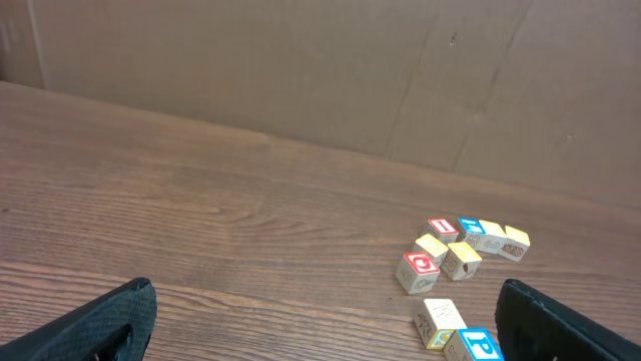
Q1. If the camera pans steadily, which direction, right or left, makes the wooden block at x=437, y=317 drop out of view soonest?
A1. left

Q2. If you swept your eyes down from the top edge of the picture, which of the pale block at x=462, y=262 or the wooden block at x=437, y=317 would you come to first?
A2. the pale block

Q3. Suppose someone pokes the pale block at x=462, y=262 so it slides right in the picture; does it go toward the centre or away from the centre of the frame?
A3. away from the centre

